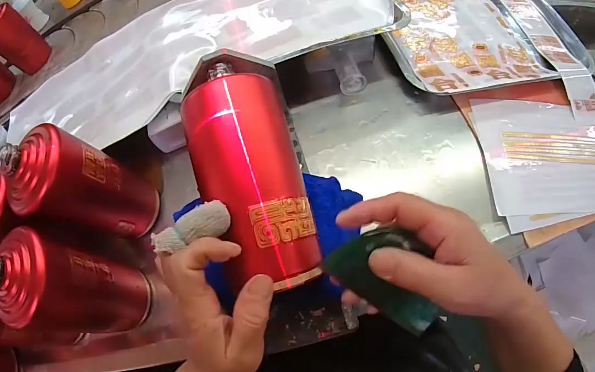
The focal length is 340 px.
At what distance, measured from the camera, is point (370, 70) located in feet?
1.349

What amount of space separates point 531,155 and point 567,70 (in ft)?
0.607

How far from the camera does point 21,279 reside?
0.589 feet

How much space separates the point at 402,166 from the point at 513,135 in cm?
15.1

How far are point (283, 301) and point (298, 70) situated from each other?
0.914 ft

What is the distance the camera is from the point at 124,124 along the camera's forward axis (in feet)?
1.155

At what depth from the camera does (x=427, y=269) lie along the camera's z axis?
0.189m

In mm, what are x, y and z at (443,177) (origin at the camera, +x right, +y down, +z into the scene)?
(157, -13, 345)

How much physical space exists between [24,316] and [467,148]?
456 mm

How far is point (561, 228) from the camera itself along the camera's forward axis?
0.295 meters

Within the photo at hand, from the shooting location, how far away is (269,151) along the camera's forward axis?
255 millimetres

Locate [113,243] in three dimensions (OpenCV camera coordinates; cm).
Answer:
(-22.1, 6.4, 36.1)

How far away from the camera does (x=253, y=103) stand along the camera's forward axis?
0.261 metres

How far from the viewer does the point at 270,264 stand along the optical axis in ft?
0.746

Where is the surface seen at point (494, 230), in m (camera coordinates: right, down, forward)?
(0.209, 0.042, 0.315)

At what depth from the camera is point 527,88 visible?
14.19 inches

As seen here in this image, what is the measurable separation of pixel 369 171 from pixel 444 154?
89 millimetres
